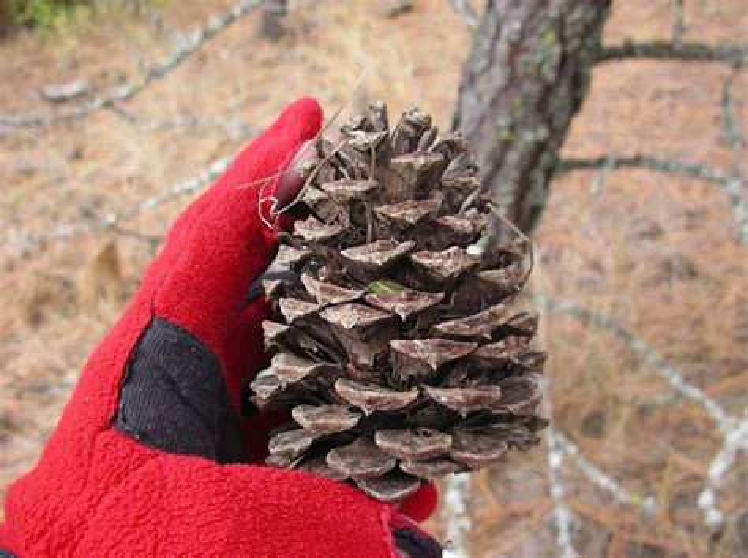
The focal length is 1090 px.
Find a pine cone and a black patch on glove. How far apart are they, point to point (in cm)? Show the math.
Pine cone: at (396, 317), depth ≈ 28.5 cm
Black patch on glove: at (179, 398), depth ≈ 30.1 cm
Gap in the image plane ≈ 6.4 cm
Depth gap = 30.1 - 28.5 = 1.6 cm
Total distance = sqrt(gap in the image plane^2 + depth gap^2) = sqrt(6.4^2 + 1.6^2) = 6.6 cm
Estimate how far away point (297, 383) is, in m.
0.291
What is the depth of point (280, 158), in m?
0.322
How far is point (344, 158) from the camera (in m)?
0.295
